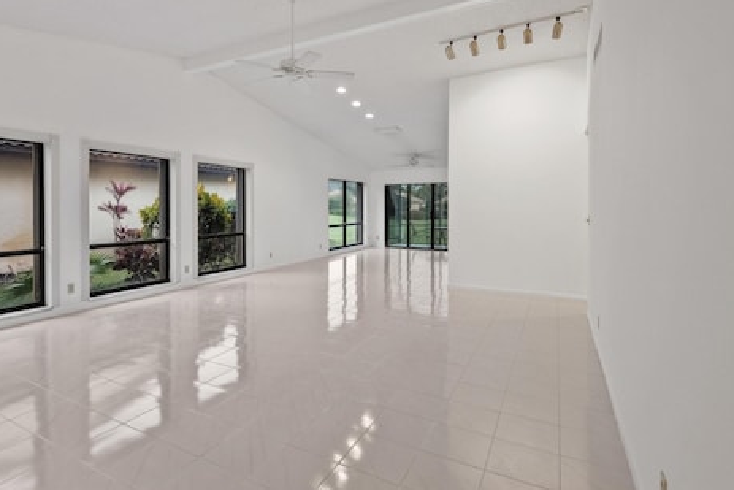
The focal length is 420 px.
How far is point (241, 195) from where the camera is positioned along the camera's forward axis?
8.19 meters

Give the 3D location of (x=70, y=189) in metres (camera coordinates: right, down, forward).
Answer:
(-3.77, -0.70, 4.94)

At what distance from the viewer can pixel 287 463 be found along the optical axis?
232 centimetres

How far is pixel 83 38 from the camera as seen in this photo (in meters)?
4.82

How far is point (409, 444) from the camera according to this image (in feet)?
8.43

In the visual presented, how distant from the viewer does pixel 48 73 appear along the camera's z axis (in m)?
4.55

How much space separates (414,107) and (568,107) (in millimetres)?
2925

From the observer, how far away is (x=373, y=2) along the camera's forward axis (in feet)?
14.7

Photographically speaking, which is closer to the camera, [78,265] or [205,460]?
[205,460]

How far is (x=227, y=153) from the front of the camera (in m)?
7.48

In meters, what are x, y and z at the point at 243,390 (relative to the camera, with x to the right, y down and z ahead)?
(-0.93, 1.06, 3.14)

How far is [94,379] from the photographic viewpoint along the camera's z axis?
3.20 meters

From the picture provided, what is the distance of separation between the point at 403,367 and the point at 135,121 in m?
4.99

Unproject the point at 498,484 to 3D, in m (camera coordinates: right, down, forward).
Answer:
(0.63, 1.16, 2.29)

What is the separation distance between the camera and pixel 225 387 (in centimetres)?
318

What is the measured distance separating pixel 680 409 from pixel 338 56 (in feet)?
18.9

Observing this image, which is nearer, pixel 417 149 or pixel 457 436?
pixel 457 436

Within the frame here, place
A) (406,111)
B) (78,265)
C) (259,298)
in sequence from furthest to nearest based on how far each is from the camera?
(406,111)
(259,298)
(78,265)

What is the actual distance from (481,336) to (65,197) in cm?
517

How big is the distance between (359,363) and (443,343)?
1030mm

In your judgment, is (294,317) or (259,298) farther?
(259,298)

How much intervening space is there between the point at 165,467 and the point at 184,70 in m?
6.01

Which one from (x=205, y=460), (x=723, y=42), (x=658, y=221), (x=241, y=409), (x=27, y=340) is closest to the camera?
(x=723, y=42)
